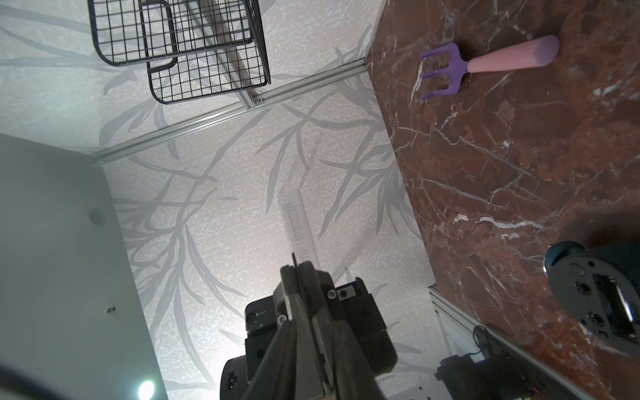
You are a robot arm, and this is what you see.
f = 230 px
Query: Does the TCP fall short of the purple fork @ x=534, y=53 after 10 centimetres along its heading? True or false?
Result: true
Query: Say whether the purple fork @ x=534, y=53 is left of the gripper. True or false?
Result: false
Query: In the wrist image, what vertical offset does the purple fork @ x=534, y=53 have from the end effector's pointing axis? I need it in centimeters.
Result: up by 11.2
